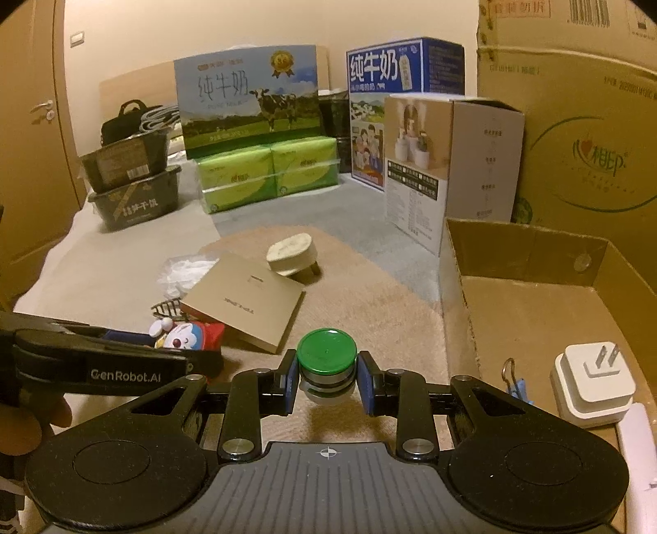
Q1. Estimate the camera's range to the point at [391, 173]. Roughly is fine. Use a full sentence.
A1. The depth of the point at [391, 173] is 39 cm.

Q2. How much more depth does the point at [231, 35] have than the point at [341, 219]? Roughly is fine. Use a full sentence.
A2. The point at [231, 35] is more remote from the camera than the point at [341, 219] by 74 cm.

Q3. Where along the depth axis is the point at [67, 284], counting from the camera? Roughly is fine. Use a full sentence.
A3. The camera's distance to the point at [67, 284] comes out to 34 cm.

